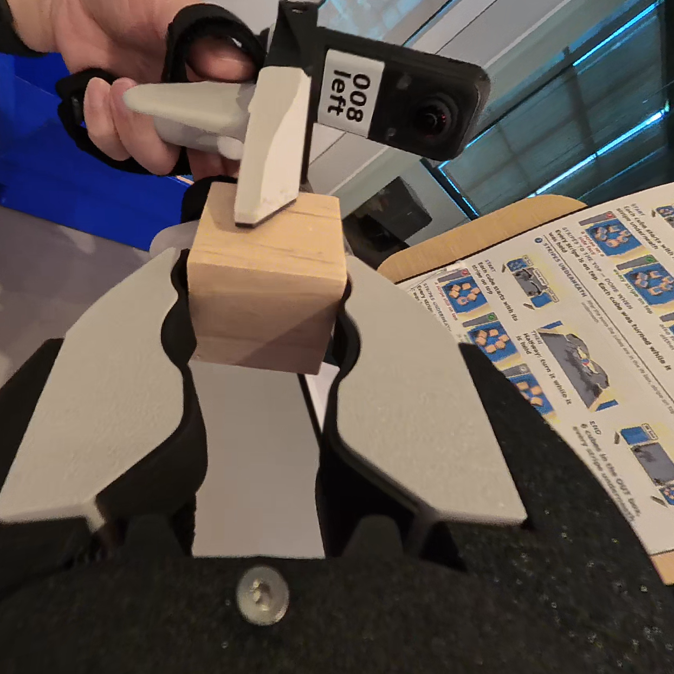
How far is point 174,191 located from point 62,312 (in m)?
0.13

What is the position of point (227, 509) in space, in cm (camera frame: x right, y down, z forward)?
(-9.0, 13.4, 35.1)

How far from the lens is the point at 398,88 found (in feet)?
0.69

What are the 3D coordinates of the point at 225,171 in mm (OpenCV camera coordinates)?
(-53, -78, 192)

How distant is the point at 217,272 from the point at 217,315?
0.55 inches

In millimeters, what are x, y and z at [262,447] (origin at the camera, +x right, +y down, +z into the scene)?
(-74, 102, 419)

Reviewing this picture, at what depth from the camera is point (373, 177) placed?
3655mm

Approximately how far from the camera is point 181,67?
0.444 ft

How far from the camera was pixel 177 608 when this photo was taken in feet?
0.16

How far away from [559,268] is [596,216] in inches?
2.74

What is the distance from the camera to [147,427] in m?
0.07

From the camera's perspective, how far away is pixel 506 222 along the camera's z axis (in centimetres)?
49.9

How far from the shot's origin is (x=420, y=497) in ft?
0.22

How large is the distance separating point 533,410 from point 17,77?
1.746ft

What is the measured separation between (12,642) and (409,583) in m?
0.04

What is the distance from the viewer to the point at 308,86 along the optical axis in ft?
0.41

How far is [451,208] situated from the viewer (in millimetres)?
4948
